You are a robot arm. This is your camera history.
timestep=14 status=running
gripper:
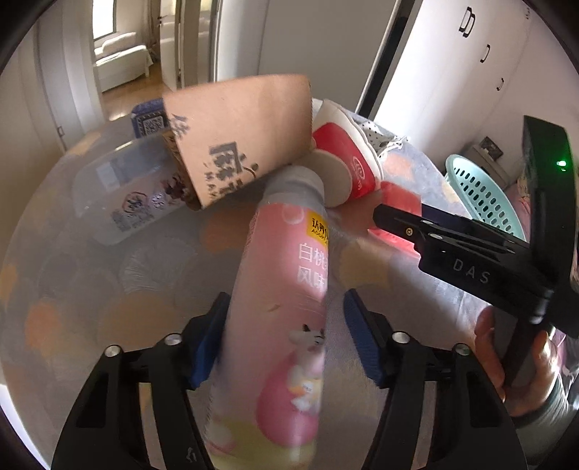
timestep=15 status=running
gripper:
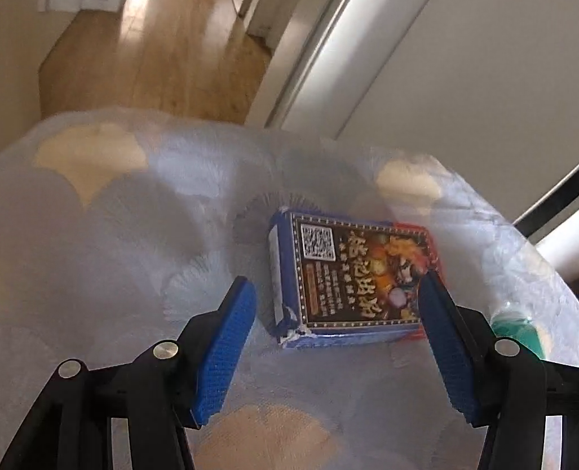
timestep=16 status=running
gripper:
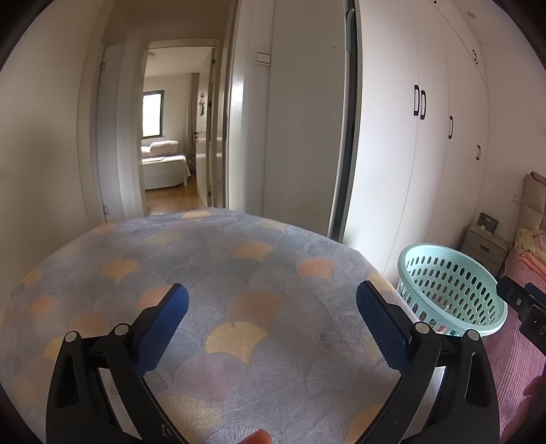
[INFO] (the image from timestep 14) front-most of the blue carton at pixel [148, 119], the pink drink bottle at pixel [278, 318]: the pink drink bottle
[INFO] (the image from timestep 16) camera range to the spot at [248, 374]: 138 millimetres
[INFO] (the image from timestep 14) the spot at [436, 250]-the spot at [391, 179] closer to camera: the spot at [436, 250]
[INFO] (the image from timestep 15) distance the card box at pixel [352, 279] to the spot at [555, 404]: 102 millimetres
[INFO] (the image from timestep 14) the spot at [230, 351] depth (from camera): 74 millimetres
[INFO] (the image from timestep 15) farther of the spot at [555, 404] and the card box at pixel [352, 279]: the card box at pixel [352, 279]
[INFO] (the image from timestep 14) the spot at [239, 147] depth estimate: 102 millimetres
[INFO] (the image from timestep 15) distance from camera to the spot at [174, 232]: 147 millimetres
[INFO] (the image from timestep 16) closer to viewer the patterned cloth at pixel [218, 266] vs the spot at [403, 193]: the patterned cloth at pixel [218, 266]
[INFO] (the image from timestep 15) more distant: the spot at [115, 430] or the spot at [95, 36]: the spot at [95, 36]
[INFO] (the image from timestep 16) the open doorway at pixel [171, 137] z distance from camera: 4204 millimetres
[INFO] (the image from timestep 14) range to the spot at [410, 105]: 528 millimetres
